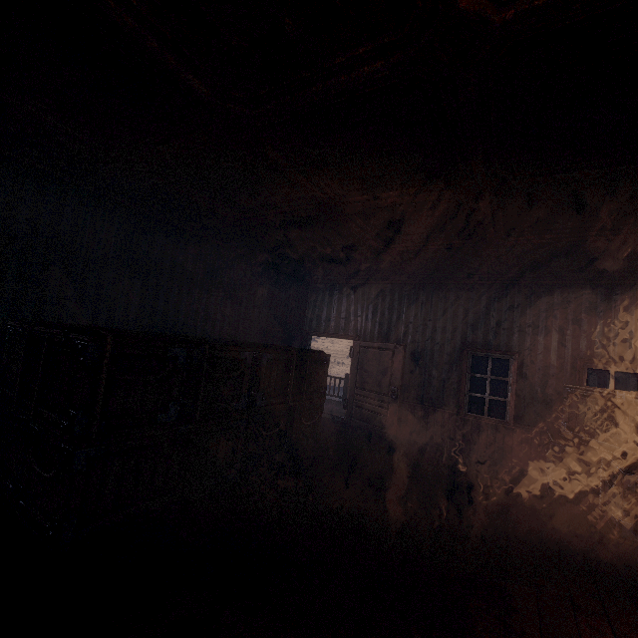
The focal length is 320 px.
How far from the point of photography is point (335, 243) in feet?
20.5

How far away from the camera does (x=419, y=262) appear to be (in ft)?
22.4

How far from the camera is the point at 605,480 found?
471 cm

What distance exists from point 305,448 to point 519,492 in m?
3.56

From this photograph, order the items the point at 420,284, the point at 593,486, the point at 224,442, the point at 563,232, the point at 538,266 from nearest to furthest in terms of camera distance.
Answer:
the point at 224,442 < the point at 563,232 < the point at 593,486 < the point at 538,266 < the point at 420,284

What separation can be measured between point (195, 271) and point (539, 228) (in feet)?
19.1

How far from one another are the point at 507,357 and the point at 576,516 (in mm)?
3045

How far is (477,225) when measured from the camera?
15.3ft

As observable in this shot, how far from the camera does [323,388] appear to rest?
6.20 m

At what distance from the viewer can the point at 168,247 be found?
575cm

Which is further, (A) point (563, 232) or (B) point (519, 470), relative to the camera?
(B) point (519, 470)

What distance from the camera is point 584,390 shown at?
16.7 ft

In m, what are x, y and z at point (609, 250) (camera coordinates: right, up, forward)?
(4.53, 1.07, 4.98)

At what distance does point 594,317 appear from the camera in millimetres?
6117

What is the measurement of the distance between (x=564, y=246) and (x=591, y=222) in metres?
0.95

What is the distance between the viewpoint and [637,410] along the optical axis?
170 inches

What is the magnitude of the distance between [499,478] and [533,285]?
3894 mm

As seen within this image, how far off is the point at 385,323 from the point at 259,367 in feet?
14.8

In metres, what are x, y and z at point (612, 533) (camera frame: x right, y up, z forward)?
(3.78, -2.76, 4.11)

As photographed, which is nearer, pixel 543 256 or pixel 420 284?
pixel 543 256

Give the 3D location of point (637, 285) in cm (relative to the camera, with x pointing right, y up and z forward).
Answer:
(585, 61, 586)

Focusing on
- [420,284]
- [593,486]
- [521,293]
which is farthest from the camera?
[420,284]

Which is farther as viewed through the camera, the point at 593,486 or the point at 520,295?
the point at 520,295
